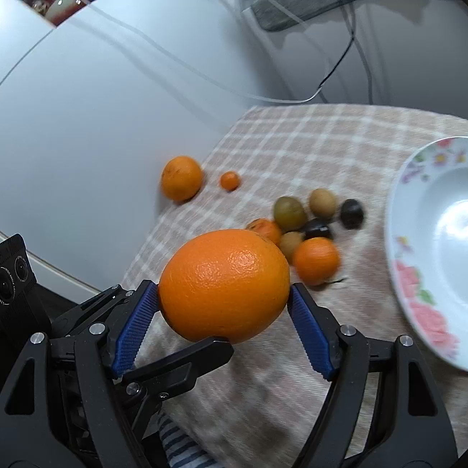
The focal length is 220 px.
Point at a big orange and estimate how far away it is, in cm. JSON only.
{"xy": [225, 283], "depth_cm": 9.3}
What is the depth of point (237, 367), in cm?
15.9
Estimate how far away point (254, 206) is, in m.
0.252
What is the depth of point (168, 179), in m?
0.334
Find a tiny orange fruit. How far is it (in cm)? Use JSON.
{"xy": [315, 259], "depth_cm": 14.2}
